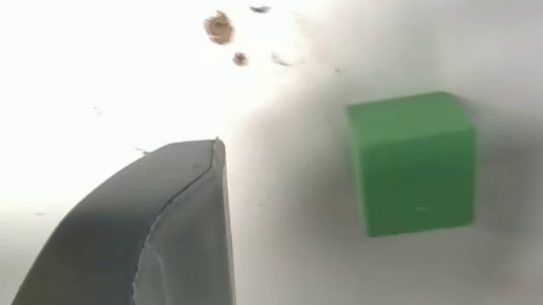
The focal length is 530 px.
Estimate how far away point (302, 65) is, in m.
0.214
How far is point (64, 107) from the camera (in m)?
0.233
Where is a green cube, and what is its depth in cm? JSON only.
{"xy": [414, 143], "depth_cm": 18.4}
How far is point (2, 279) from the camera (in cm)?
28.7
